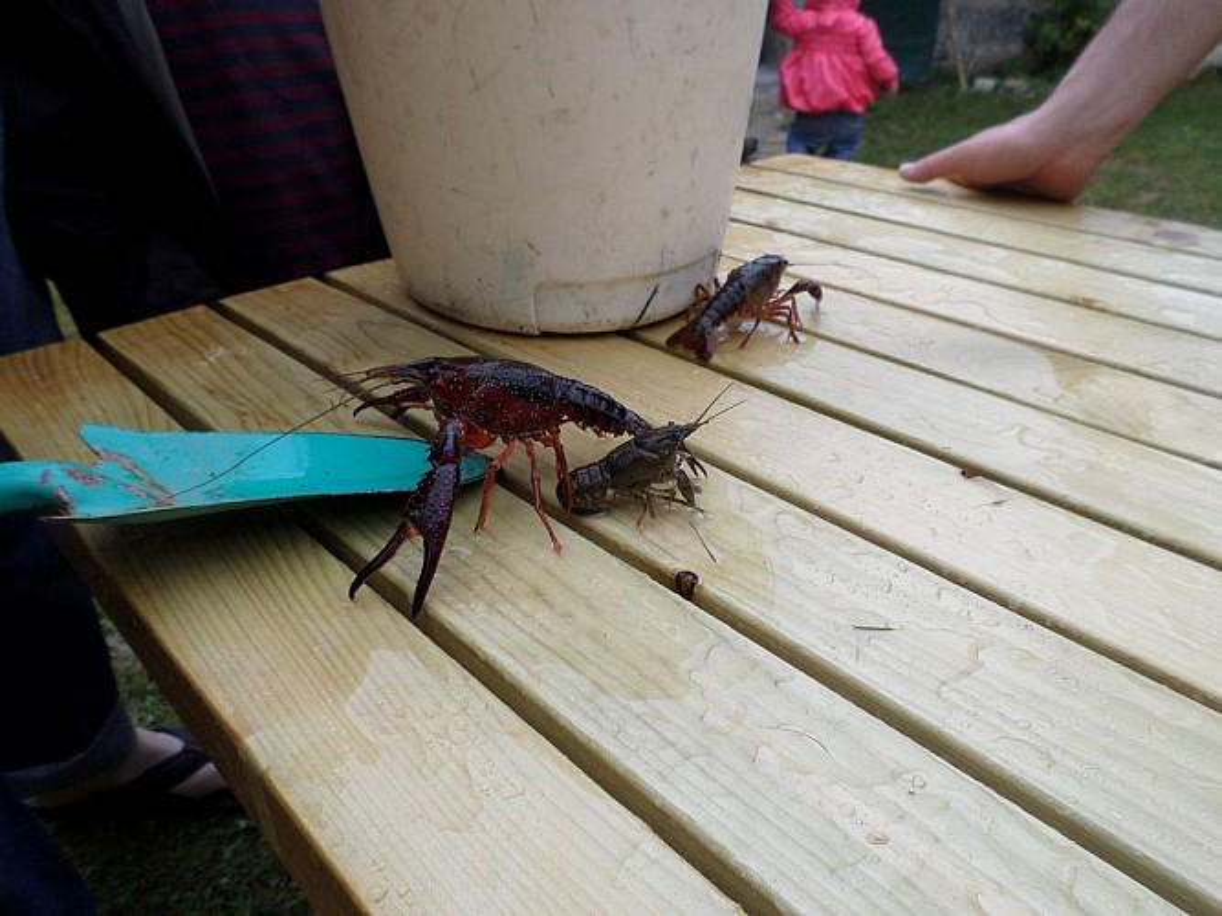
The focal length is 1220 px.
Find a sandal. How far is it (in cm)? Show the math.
Pixel: (154, 790)
Edge pixels: (41, 814), (226, 786)
Span in pixels = √((226 - 41)² + (814 - 786)²) = 187 px
Physical span ≈ 17.0 cm
Distance from the camera = focal length × physical span / span in pixels = 1220 × 17.0 / 187 = 110.9 cm
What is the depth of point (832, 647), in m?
0.635
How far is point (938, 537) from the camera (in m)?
0.708
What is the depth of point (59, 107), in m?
1.032
